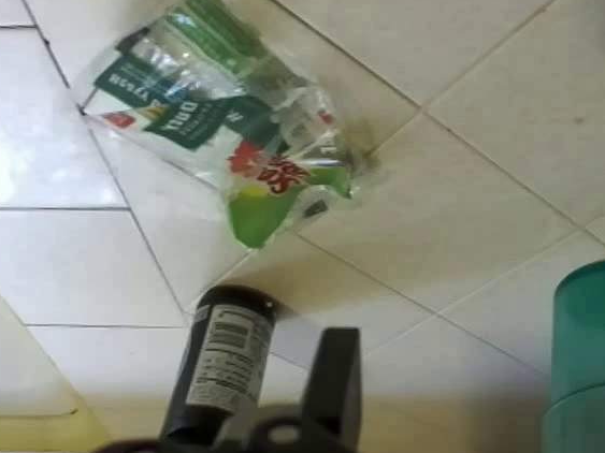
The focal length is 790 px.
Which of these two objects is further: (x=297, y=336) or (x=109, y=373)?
(x=109, y=373)

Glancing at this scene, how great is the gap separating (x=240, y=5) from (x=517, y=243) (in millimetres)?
179

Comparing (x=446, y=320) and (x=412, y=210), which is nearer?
(x=412, y=210)

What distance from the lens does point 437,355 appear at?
1.589ft

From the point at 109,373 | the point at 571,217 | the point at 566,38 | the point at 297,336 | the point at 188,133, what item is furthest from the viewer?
the point at 109,373

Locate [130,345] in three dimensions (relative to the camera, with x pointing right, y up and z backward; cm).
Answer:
(-10.9, -7.7, -52.7)

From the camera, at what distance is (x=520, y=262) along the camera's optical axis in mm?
404

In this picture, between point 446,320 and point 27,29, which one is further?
point 446,320

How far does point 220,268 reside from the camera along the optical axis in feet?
1.466

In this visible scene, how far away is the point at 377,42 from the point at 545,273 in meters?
0.166

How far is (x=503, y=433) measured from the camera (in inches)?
21.78

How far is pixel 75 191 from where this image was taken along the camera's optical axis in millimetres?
415

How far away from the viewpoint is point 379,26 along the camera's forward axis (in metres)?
0.310

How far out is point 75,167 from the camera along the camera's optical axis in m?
0.402

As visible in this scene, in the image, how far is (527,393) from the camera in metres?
0.506

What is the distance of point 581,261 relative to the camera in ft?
1.302

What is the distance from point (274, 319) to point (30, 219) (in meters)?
0.142

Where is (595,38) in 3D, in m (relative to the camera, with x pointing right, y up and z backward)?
(0.113, 0.073, -0.297)

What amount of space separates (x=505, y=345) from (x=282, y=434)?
37.6cm

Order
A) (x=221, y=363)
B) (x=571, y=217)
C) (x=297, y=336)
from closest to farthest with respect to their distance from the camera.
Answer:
(x=571, y=217), (x=221, y=363), (x=297, y=336)

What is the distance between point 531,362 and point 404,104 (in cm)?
22.0

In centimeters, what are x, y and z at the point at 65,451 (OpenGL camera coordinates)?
(-19.0, -18.4, -66.7)

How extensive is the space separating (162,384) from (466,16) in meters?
0.361
